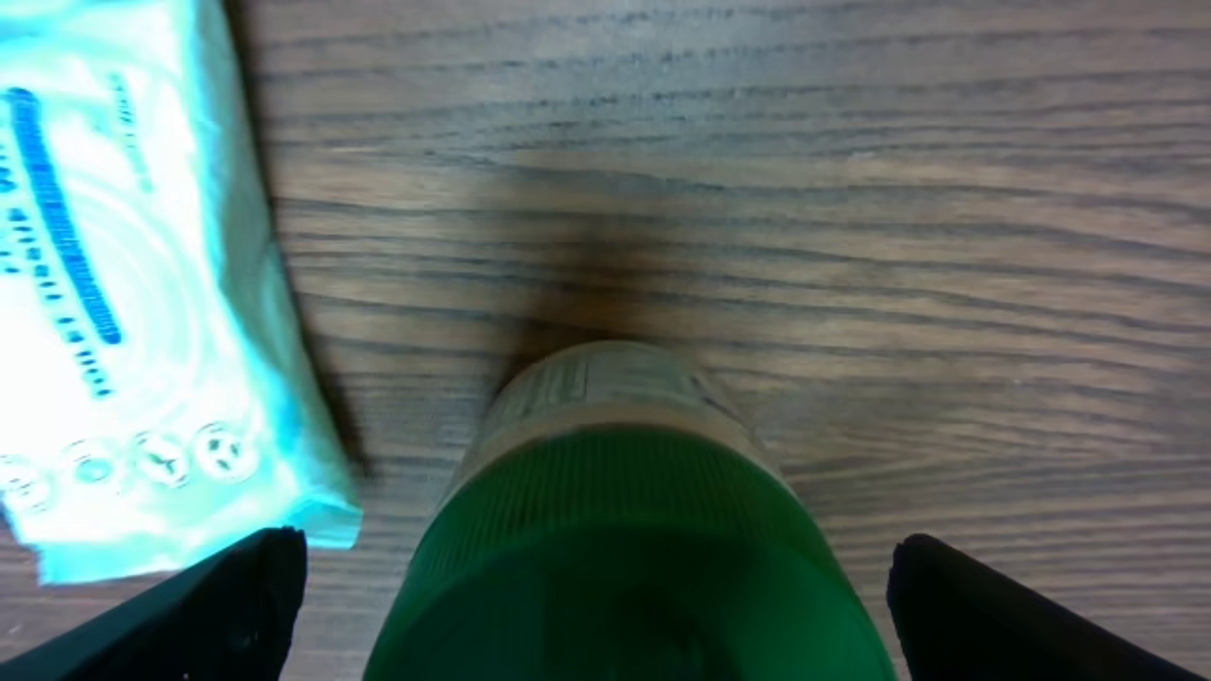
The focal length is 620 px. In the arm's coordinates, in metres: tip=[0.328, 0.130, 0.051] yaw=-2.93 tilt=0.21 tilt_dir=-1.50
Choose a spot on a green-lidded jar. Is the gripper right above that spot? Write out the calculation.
Green-lidded jar: at (625, 558)
Going straight down, the gripper lands at: (593, 427)
Error right in the image ≈ 0.002 m
Error up in the image ≈ 0.018 m, after correcting for the viewing angle (in raw pixels, the point is below the landing spot)
Image right, in the arm's axes = (cos(yaw), sin(yaw)) = (cos(-2.93), sin(-2.93)) = (-0.978, -0.210)
Image up, in the arm's axes = (-sin(yaw), cos(yaw)) = (0.210, -0.978)
Move = error right · image right + error up · image up = 0.002 · (-0.978, -0.210) + 0.018 · (0.210, -0.978) = (0.002, -0.018) m
New position = tip + move = (0.328, 0.130) + (0.002, -0.018) = (0.330, 0.112) m
Length of the move = √(0.002² + (-0.018)²) = 0.018 m
Lined up (within 0.02 m)? 0.018 < 0.02, so yes
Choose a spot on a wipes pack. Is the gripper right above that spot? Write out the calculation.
Wipes pack: at (171, 451)
Going straight down, the gripper lands at: (593, 427)
Error right in the image ≈ -0.093 m
Error up in the image ≈ 0.001 m
Image right, in the arm's axes = (cos(yaw), sin(yaw)) = (cos(-2.93), sin(-2.93)) = (-0.978, -0.210)
Image up, in the arm's axes = (-sin(yaw), cos(yaw)) = (0.210, -0.978)
Move = error right · image right + error up · image up = -0.093 · (-0.978, -0.210) + 0.001 · (0.210, -0.978) = (0.091, 0.019) m
New position = tip + move = (0.328, 0.130) + (0.091, 0.019) = (0.419, 0.149) m
Length of the move = √(0.091² + 0.019²) = 0.093 m
Lined up (within 0.02 m)? 0.093 ≥ 0.02, so no
